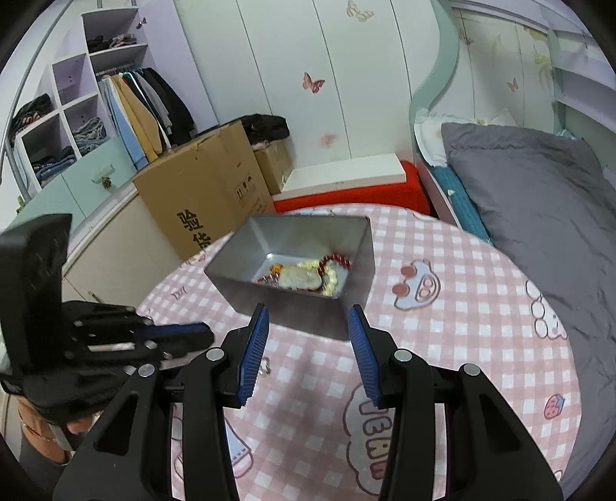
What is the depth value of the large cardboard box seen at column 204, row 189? I'd say 77.4 cm.
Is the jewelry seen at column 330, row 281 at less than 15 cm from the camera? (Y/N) N.
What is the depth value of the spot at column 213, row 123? 121.2 cm.
